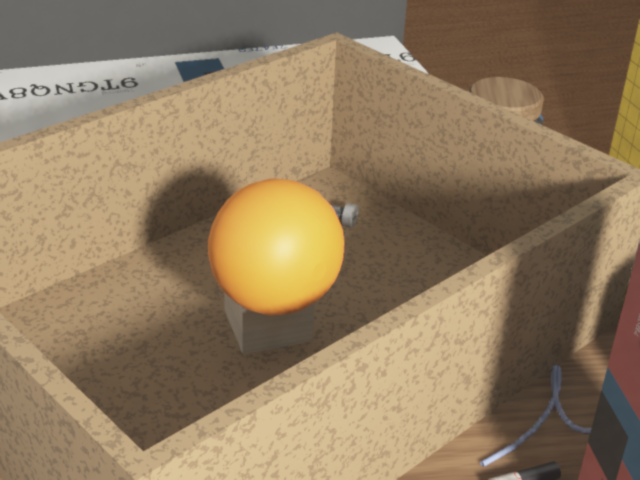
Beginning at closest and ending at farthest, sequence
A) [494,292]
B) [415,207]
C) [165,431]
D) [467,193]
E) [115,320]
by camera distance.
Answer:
[494,292]
[165,431]
[115,320]
[467,193]
[415,207]

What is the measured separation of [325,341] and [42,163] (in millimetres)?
224

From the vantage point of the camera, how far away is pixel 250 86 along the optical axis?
777mm

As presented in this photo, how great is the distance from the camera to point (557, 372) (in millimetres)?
670

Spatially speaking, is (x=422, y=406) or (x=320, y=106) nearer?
(x=422, y=406)

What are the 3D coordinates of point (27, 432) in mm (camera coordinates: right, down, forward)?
(-148, 97, 512)

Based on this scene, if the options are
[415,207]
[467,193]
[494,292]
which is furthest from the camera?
[415,207]

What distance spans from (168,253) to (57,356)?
0.135m

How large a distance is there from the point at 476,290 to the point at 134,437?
0.729 ft

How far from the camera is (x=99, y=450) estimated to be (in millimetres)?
444

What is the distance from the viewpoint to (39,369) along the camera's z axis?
1.573 feet

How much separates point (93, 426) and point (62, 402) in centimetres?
2.2

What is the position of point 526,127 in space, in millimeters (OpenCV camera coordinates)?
(144, -78, 706)

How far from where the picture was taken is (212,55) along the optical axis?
1.080 metres

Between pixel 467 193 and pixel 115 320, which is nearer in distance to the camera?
pixel 115 320

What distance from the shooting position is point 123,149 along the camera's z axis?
2.356ft

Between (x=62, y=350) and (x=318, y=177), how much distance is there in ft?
0.953

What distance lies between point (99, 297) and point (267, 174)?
0.188 m

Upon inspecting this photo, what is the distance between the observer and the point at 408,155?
80.6cm

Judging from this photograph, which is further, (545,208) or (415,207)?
(415,207)

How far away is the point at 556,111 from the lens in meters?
3.054

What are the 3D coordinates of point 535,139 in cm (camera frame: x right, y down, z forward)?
(14.9, -7.0, 70.4)

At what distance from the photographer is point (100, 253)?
2.449 feet
